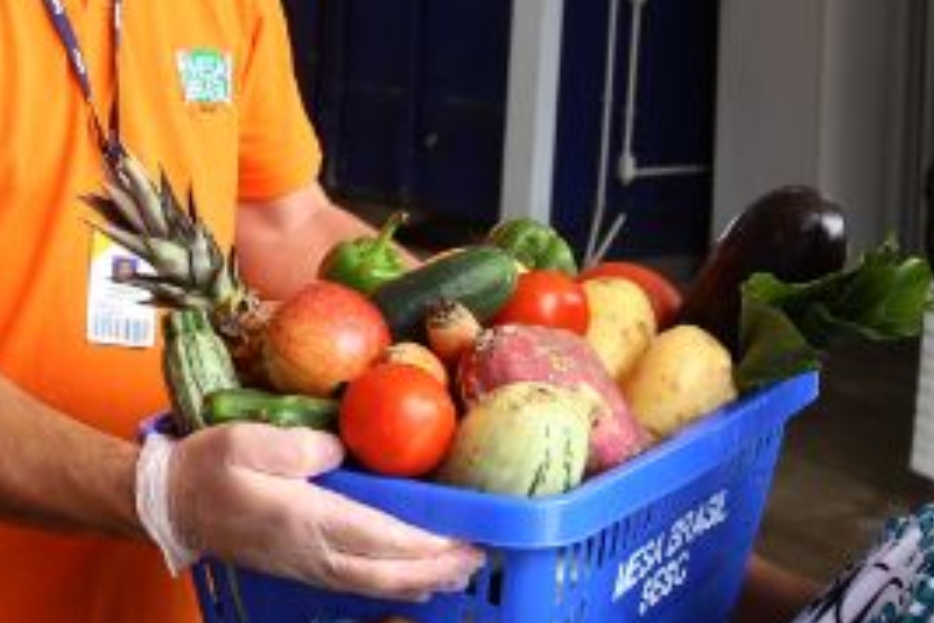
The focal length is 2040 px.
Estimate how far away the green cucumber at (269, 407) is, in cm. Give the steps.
Edge pixels: (202, 405), (337, 412)
Actual size ≈ 9.7 cm
Size in the image = sqrt((337 - 202)^2 + (412 - 405)^2) = 135 px
Depth = focal length * actual size / size in the image = 2040 * 9.7 / 135 = 146.6 cm
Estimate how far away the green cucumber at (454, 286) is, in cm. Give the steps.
Edge pixels: (378, 309), (522, 269)
Actual size ≈ 12.1 cm
Size in the image = sqrt((522 - 378)^2 + (309 - 269)^2) = 149 px
Depth = focal length * actual size / size in the image = 2040 * 12.1 / 149 = 165.7 cm
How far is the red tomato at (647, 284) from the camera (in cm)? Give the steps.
Edge pixels: (589, 268), (677, 321)
Actual size ≈ 9.5 cm
Size in the image = sqrt((677 - 589)^2 + (321 - 268)^2) = 103 px
Depth = focal length * actual size / size in the image = 2040 * 9.5 / 103 = 188.2 cm
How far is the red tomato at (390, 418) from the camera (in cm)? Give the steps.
Edge pixels: (336, 418), (458, 418)
Actual size ≈ 8.5 cm
Size in the image = 458 - 336 = 122 px
Depth = focal length * actual size / size in the image = 2040 * 8.5 / 122 = 142.1 cm
